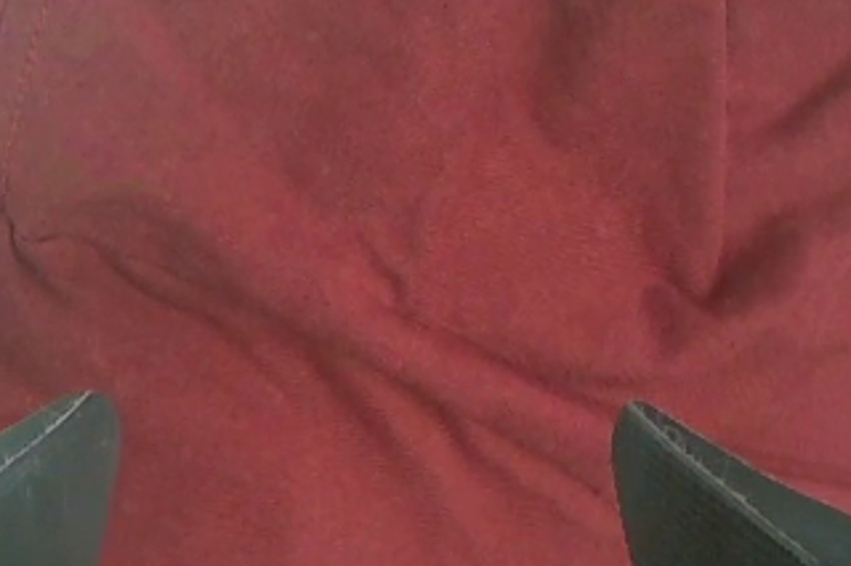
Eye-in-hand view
> Is the maroon cloth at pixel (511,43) positioned to the left or right of the gripper in this frame?
Right, as far as I can tell.
